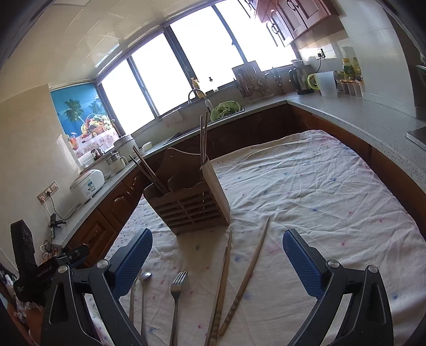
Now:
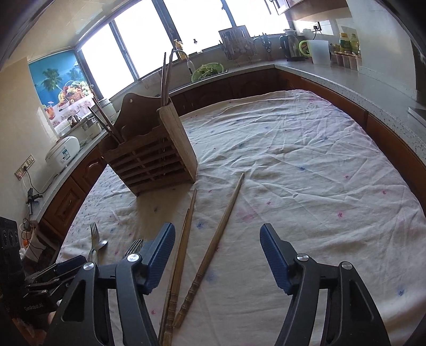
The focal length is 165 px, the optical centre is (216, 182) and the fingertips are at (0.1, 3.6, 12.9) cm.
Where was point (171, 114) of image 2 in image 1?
[210, 170]
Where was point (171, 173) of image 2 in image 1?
[209, 218]
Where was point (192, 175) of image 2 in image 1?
[227, 219]
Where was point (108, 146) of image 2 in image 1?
[152, 194]
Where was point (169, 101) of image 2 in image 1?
[206, 158]
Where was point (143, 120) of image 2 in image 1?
[183, 173]
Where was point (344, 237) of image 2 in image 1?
[345, 260]
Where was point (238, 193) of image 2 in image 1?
[265, 233]
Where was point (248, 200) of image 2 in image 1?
[274, 239]
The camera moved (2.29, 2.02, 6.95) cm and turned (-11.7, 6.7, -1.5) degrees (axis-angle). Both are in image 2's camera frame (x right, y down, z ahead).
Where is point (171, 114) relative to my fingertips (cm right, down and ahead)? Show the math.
Match in image 1: (210, 170)
Lens distortion: too large to triangulate
Estimated depth ≈ 24.3 cm
Right of the camera ≈ -7.2 cm
Down from the camera ≈ -11.1 cm
Offset = (right, down, depth) - fingertips = (-7.2, -11.1, 24.3) - (0.1, 3.6, 12.9) = (-7.3, -14.7, 11.4) cm
Would the fingertips close on that exact spot? no
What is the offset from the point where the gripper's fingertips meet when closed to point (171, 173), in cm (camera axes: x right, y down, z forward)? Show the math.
Match in image 1: (209, 218)
Lens distortion: too large to triangulate
Estimated depth ≈ 27.8 cm
Right of the camera ≈ -7.9 cm
Down from the camera ≈ -1.6 cm
Offset = (right, down, depth) - fingertips = (-7.9, -1.6, 27.8) - (0.1, 3.6, 12.9) = (-8.0, -5.2, 14.9) cm
Would the fingertips close on that exact spot? no
